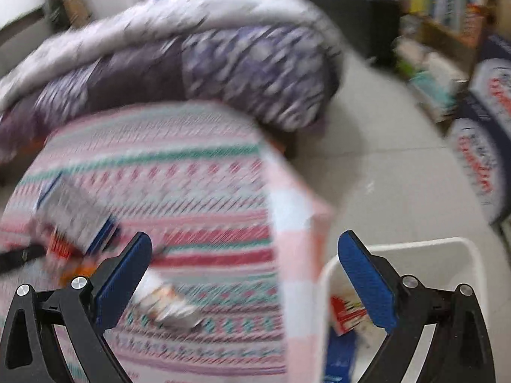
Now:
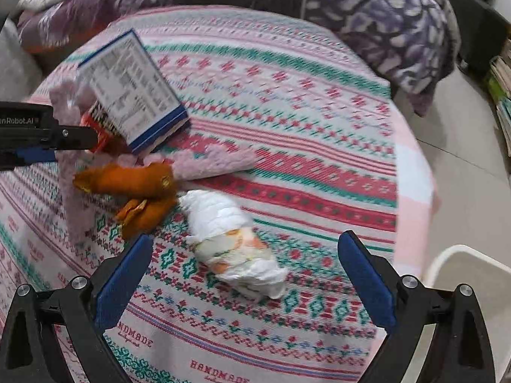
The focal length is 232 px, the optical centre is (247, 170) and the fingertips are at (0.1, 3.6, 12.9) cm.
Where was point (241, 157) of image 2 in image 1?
[155, 241]
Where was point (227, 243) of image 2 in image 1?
[154, 298]
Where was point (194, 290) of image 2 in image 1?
[152, 333]
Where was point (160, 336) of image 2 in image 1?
[141, 369]
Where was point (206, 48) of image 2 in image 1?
[118, 161]
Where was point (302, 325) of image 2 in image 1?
[223, 340]
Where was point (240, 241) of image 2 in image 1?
[161, 295]
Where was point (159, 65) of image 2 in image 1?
[89, 186]
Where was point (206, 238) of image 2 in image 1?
[142, 298]
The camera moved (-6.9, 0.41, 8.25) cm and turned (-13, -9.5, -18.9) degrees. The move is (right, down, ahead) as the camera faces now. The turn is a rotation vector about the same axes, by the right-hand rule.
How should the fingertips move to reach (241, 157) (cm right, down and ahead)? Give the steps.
Same point in image 1: (155, 241)
Lens distortion: too large to triangulate
Depth: about 17.1 cm
Right of the camera = (x - centre x) * depth / focal length = (241 - 247) * 17.1 / 232 = -0.4 cm
Down from the camera = (y - centre y) * depth / focal length = (157 - 170) * 17.1 / 232 = -1.0 cm
From the fingertips = (right, down, depth) - fingertips = (-0.4, -1.0, 17.1) - (0.1, 3.6, 12.9) = (-0.5, -4.6, 4.2) cm
Would closing now pinch that exact spot? no
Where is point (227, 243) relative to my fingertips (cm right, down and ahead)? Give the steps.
Same point in image 1: (154, 298)
Lens distortion: too large to triangulate
Depth: about 12.8 cm
Right of the camera: about -1.1 cm
Down from the camera: about 4.2 cm
From the fingertips = (right, down, depth) - fingertips = (-1.1, 4.2, 12.8) - (0.1, 3.6, 12.9) = (-1.2, 0.6, -0.1) cm
Would closing now pinch that exact spot? yes
